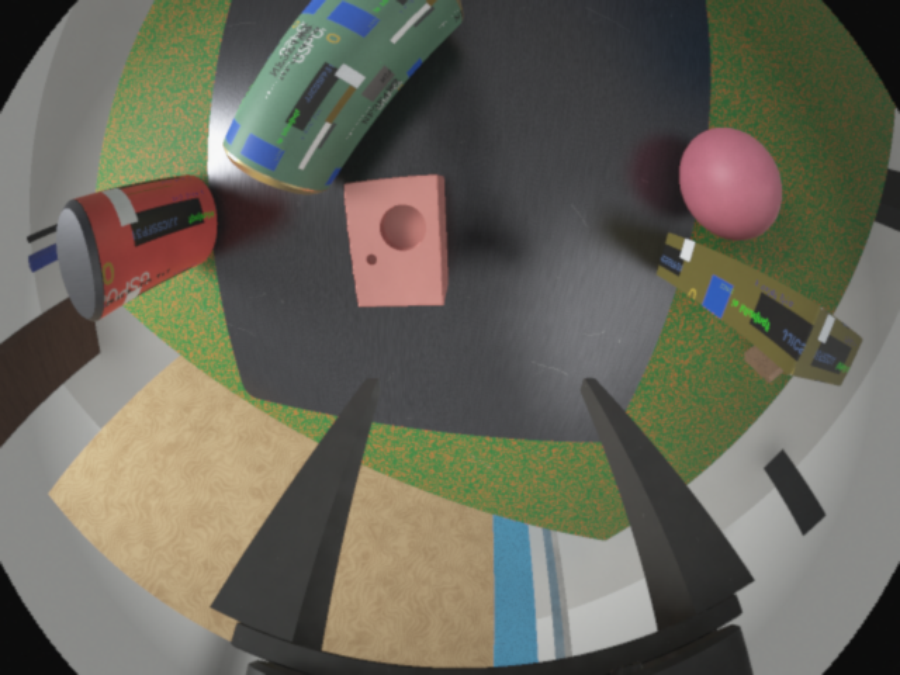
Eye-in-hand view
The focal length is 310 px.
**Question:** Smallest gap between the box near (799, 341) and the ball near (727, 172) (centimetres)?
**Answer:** 1.0

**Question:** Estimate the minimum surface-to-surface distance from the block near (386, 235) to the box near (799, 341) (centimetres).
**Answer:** 14.0

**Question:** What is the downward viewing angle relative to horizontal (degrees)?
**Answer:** 62

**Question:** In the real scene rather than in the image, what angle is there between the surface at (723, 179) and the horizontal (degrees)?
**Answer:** 53

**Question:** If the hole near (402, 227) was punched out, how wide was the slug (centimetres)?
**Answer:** 2.3

